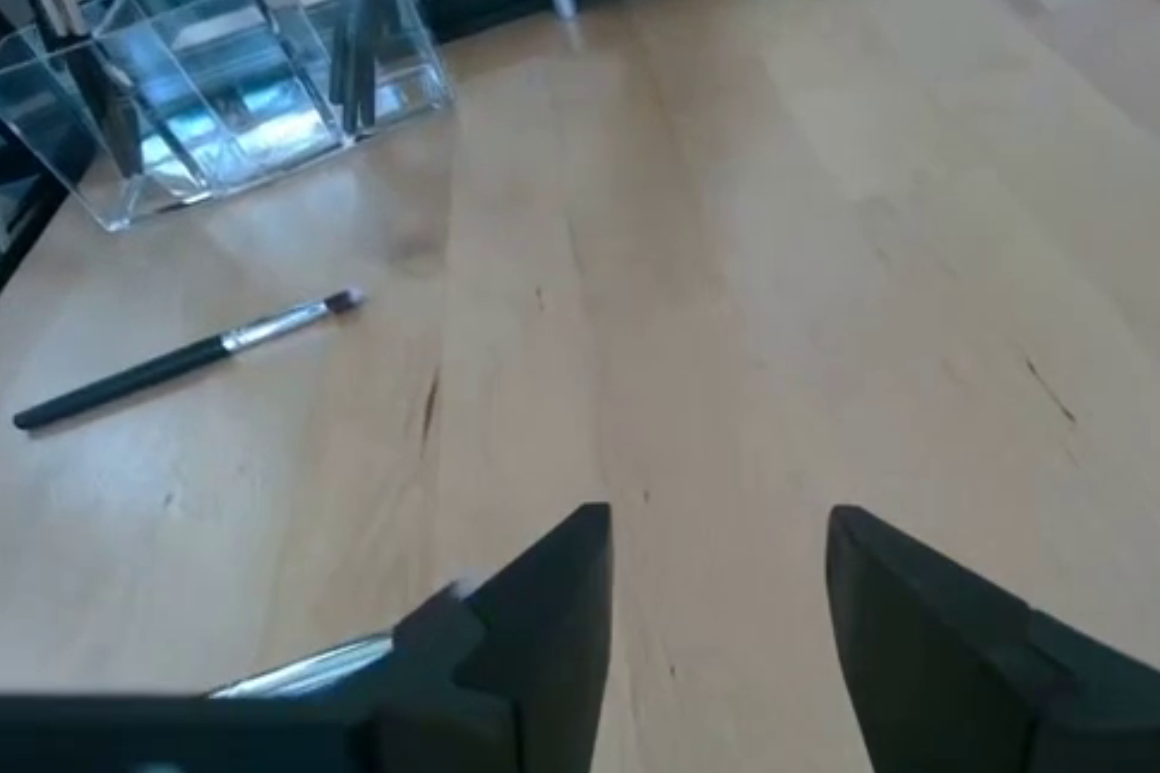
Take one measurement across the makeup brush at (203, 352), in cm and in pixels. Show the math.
Real size ≈ 13.5 cm
Endpoints: (14, 425), (362, 292)
Size in the image = √((362 − 14)² + (425 − 292)²) = 373 px
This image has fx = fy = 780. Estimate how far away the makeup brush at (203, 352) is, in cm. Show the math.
Depth = focal length × real size / size in the image = 780 × 13.5 / 373 = 28.2 cm
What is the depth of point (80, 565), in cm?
23.1
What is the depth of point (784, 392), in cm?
21.0
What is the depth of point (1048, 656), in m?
0.065
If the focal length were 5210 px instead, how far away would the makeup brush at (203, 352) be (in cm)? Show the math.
Depth = focal length × real size / size in the image = 5210 × 13.5 / 373 = 188.6 cm
